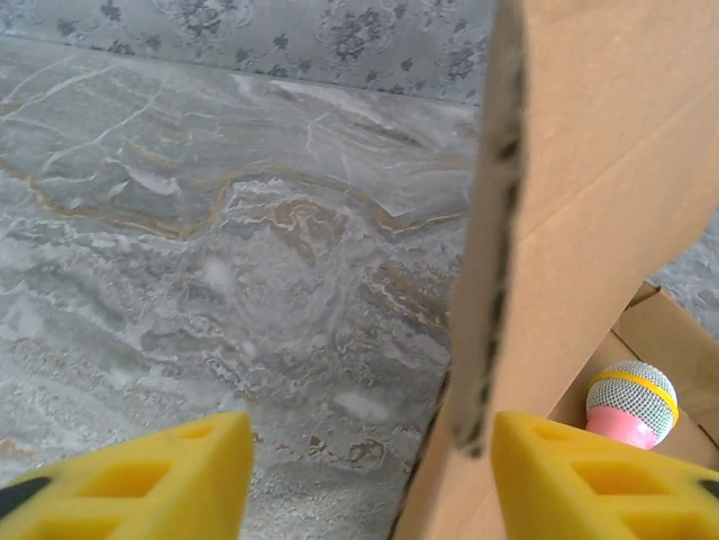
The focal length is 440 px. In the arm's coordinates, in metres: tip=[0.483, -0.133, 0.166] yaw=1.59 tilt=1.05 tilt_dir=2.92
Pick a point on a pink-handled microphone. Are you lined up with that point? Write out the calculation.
Pink-handled microphone: pixel (633, 410)
Going straight down, the gripper lands at: (253, 494)
Offset right in the picture ≈ 0.221 m
Offset up in the picture ≈ 0.051 m
Picture right, in the arm's axes = (cos(yaw), sin(yaw)) = (cos(1.59), sin(1.59)) = (-0.019, 1.000)
Picture up, in the arm's axes = (-sin(yaw), cos(yaw)) = (-1.000, -0.019)
Move = offset right × picture right + offset up × picture up = 0.221 × (-0.019, 1.000) + 0.051 × (-1.000, -0.019) = (-0.055, 0.220) m
Goal = tip + move = (0.483, -0.133) + (-0.055, 0.220) = (0.428, 0.087) m
Length of the move = √((-0.055)² + 0.220²) = 0.227 m
Lined up (within 0.02 m)? 0.227 ≥ 0.02, so no
